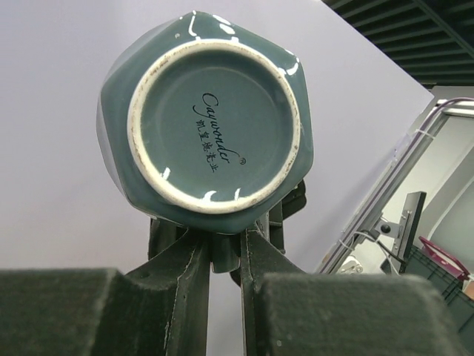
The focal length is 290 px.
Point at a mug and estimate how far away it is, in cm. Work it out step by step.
Position in the image: (204, 136)
Endpoints: (106, 77), (304, 175)
Span in pixels = sqrt((304 - 106)**2 + (175 - 77)**2) = 221 px
True span ~ 6.8 cm
Depth = focal length * true span / span in pixels = 290 * 6.8 / 221 = 8.9 cm
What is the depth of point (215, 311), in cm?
78.4
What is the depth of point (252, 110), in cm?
8.7
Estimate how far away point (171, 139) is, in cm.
8.6
